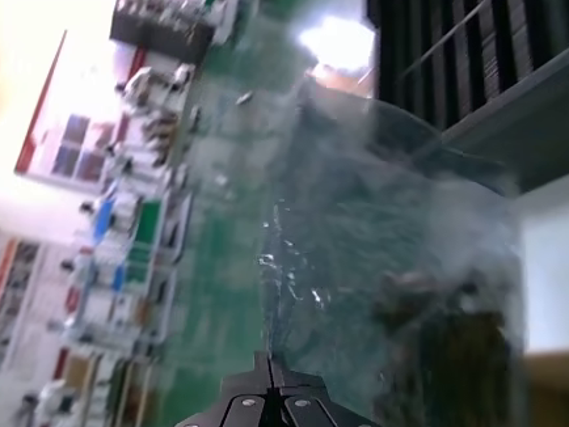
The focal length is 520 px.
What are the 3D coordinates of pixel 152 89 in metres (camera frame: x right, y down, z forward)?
(-1.265, -1.189, 4.806)

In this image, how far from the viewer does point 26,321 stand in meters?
7.172

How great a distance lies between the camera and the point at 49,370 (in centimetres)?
718.1

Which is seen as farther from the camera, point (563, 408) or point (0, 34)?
point (0, 34)

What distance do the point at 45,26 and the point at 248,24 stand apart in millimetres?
3992

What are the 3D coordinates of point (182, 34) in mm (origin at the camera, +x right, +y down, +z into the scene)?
(-1548, -2728, 7600)

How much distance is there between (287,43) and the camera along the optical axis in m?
4.507

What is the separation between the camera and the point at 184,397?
16.113 feet

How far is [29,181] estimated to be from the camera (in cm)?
754.8

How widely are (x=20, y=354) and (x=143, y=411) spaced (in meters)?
2.213

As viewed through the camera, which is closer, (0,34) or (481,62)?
(481,62)

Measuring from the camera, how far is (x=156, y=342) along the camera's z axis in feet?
21.791

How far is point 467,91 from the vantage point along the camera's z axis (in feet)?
1.775

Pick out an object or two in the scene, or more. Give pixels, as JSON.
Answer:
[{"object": "bag", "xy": [397, 249]}, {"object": "card", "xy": [450, 313]}]

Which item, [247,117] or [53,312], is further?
[53,312]

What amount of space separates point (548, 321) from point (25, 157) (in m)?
8.287

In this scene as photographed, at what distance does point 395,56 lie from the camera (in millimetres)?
692

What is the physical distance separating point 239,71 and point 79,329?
12.479 ft
